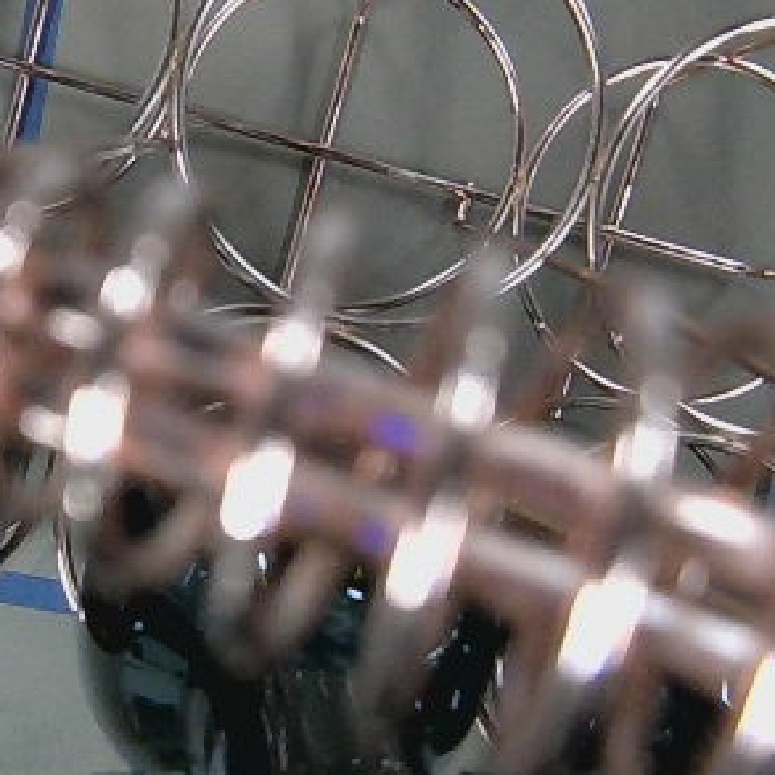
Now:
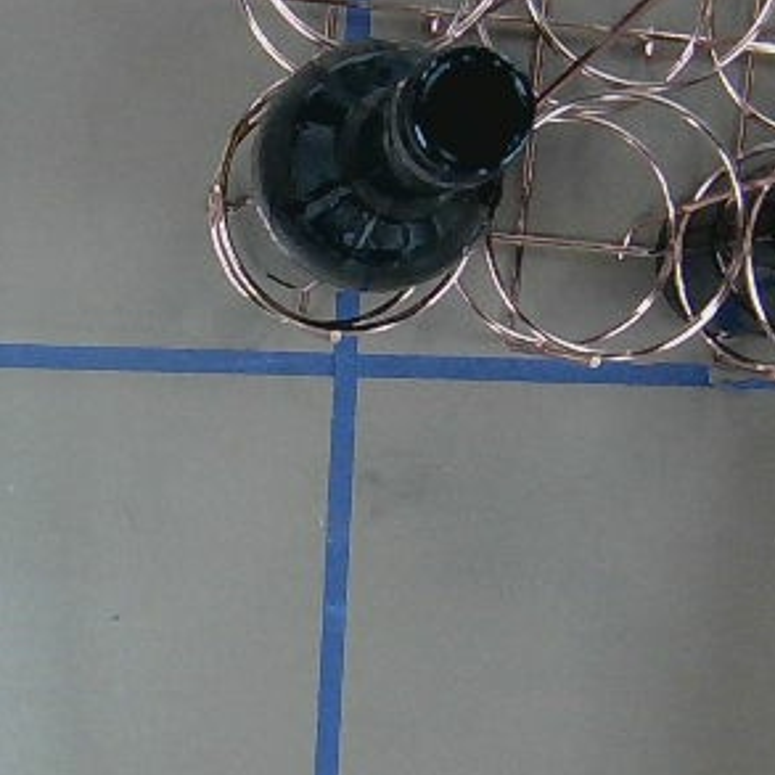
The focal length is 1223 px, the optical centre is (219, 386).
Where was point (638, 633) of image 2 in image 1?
out of view
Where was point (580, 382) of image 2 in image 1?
hidden
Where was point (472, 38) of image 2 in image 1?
[199, 154]
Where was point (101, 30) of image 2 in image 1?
out of view
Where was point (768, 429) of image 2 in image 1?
hidden
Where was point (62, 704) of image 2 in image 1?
out of view
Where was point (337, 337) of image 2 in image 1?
out of view
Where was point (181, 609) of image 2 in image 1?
out of view
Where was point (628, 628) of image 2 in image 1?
out of view
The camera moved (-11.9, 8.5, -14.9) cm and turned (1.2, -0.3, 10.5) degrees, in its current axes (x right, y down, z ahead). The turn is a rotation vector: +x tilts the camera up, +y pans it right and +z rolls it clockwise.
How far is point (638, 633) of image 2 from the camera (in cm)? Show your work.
Same point in image 1: out of view, so can't triangulate
Depth ≈ 52.3 cm
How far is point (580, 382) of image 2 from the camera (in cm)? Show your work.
Same point in image 1: hidden, so can't triangulate
Depth ≈ 51.4 cm
